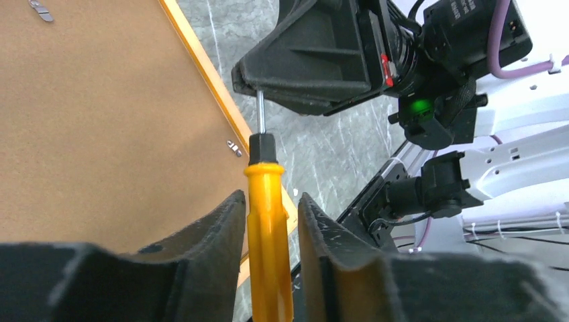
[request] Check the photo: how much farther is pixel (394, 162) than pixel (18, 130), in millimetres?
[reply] ~376 mm
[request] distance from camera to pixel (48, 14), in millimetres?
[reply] ~244 mm
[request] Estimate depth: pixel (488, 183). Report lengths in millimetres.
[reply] ~381 mm
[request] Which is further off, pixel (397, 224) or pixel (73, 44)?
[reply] Pixel (397, 224)
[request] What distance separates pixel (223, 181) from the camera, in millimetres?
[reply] ~310 mm
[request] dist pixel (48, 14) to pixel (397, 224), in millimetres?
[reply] ~527 mm
